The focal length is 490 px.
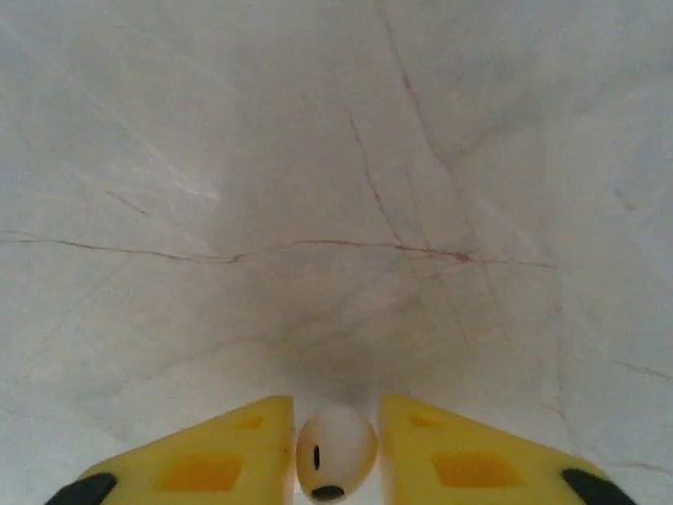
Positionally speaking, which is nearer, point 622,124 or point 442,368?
point 622,124

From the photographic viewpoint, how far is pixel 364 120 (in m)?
0.064

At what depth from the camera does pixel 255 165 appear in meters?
0.070

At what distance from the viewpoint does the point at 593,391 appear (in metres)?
0.091

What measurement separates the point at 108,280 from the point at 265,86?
1.82 inches

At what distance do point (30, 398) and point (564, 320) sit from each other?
0.363ft

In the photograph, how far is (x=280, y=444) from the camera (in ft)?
0.249

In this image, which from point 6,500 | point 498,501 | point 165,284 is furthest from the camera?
point 6,500

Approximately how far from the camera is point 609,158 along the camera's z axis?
65 millimetres

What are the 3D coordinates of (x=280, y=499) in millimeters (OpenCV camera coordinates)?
(-8, 37, 75)

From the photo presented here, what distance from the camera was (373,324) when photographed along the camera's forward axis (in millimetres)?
86

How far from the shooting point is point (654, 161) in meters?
0.064

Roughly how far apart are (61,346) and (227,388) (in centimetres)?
3.4

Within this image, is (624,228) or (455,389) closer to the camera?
(624,228)

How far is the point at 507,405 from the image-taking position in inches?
3.75

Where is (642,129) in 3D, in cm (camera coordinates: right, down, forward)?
(3.9, -1.6, 6.2)

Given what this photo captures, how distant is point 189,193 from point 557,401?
0.076 meters

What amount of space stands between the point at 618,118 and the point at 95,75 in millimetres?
68

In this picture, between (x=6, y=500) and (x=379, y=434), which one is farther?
(x=6, y=500)

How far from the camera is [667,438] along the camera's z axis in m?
0.097

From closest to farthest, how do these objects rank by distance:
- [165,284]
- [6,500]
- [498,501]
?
[498,501], [165,284], [6,500]

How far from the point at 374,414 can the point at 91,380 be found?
59 millimetres

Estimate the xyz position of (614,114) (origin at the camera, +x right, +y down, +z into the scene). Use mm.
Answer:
(35, -17, 61)
